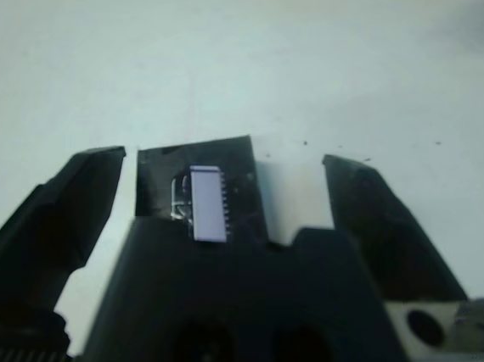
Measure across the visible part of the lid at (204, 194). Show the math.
Real size ≈ 5.4 cm
Edges: (137, 203), (258, 187)
Apparent size = √((258 − 137)² + (203 − 187)²) = 122 px
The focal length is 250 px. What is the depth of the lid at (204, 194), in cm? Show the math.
Distance = focal length × real size / apparent size = 250 × 5.4 / 122 = 11.1 cm
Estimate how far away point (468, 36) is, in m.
0.146
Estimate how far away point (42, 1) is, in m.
0.218
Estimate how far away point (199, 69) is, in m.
0.164
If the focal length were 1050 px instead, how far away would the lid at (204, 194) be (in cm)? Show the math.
Distance = focal length × real size / apparent size = 1050 × 5.4 / 122 = 46.5 cm
